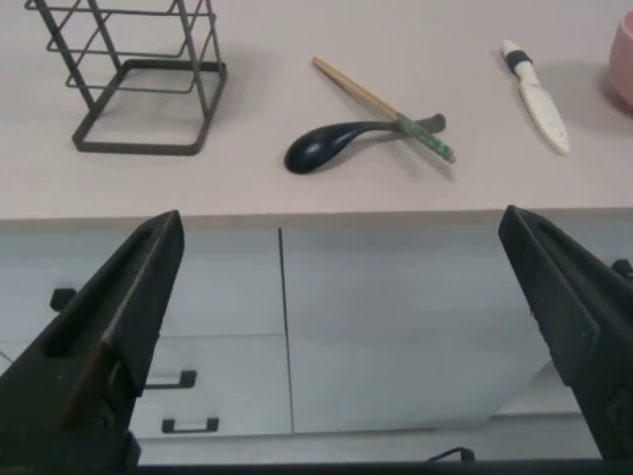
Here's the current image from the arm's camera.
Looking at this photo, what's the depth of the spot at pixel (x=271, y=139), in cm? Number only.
37.9
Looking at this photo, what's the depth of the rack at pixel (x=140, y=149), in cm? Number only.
35.6
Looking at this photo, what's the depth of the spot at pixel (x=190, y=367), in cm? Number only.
57.8
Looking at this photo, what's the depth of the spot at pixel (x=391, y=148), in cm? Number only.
37.9
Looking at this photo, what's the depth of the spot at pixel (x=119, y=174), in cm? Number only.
34.2
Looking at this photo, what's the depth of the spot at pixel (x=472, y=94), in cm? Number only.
45.5
